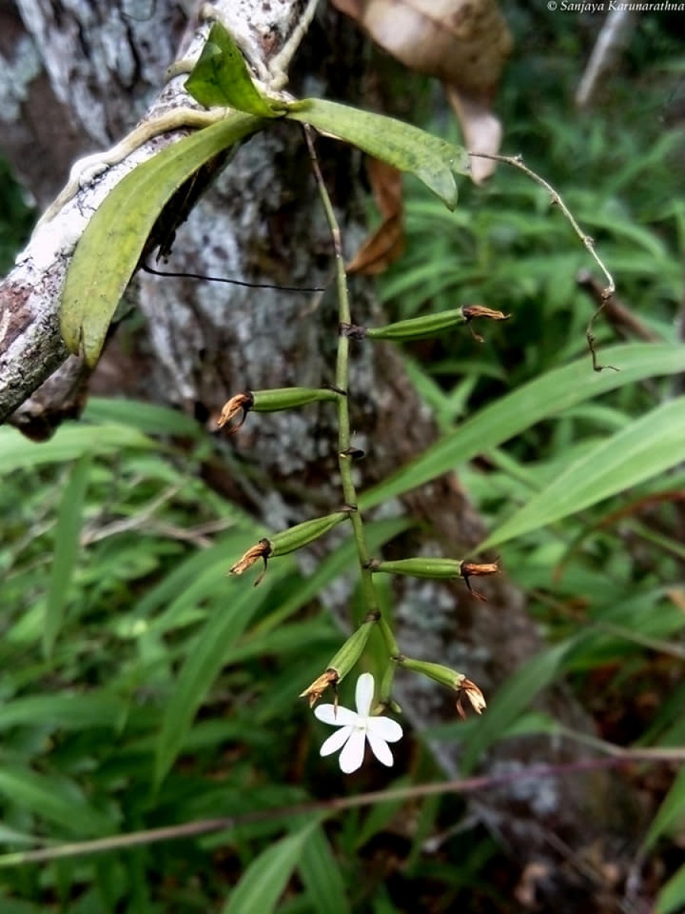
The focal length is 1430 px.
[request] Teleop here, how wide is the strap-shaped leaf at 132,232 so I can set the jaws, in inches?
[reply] Around 0.4 inches across.
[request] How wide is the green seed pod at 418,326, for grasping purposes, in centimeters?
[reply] 0.5 centimeters, roughly.
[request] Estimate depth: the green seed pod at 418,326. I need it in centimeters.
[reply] 31.6 centimeters from the camera.
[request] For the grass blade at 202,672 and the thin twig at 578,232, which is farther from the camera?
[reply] I think the grass blade.
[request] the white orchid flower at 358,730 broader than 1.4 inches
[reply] Nope.
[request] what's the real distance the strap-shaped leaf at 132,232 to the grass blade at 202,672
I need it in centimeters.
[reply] My estimate is 32.9 centimeters.
